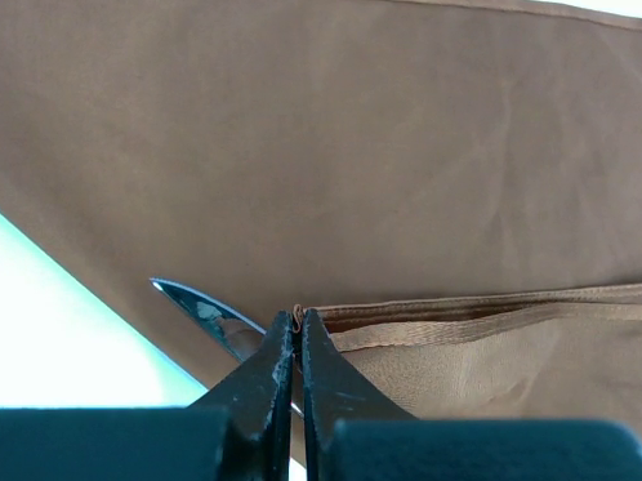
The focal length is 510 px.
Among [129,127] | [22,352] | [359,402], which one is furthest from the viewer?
[129,127]

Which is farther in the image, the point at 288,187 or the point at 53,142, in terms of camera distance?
the point at 288,187

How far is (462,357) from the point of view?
0.242 metres

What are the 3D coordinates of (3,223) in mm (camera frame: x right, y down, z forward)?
(-115, -6, 176)

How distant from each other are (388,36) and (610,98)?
5.55 inches

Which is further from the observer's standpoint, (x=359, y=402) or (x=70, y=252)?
(x=70, y=252)

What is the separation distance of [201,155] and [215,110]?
0.021 metres

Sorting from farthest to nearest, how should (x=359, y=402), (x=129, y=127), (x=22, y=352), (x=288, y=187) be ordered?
(x=288, y=187), (x=129, y=127), (x=22, y=352), (x=359, y=402)

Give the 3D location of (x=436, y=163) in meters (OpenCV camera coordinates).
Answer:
(0.055, -0.037, 0.247)

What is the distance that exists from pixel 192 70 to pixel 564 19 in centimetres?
21.3

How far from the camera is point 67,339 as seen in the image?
0.178 metres

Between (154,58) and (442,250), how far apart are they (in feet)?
0.499

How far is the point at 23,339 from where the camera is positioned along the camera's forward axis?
0.173 meters

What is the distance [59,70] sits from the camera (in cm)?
19.0

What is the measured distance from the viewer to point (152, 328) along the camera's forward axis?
0.189 meters

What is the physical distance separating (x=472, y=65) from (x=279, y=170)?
0.397ft

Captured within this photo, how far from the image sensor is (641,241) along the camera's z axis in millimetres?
287

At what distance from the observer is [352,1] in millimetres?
244

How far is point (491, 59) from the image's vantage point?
0.880 ft

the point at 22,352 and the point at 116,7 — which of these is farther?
the point at 116,7

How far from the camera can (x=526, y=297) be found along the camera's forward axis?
252 millimetres

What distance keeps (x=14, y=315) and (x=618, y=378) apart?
0.289 m

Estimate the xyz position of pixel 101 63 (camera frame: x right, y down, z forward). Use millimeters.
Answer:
(-86, -69, 196)
